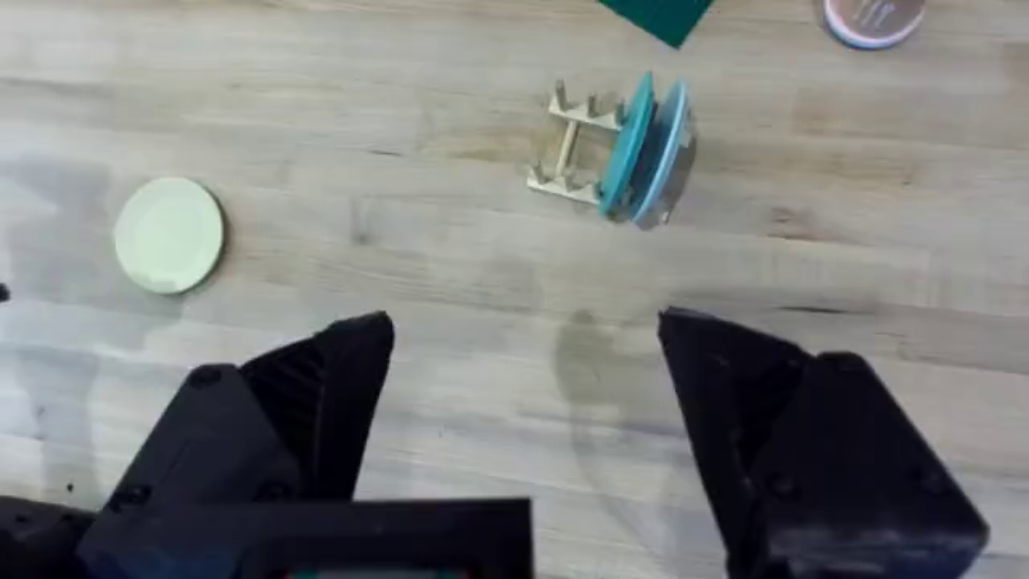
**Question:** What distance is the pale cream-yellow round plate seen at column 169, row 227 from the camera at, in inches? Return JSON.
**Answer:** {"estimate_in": 23.0}

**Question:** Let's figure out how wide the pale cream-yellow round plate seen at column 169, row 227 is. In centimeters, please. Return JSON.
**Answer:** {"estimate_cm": 11.8}

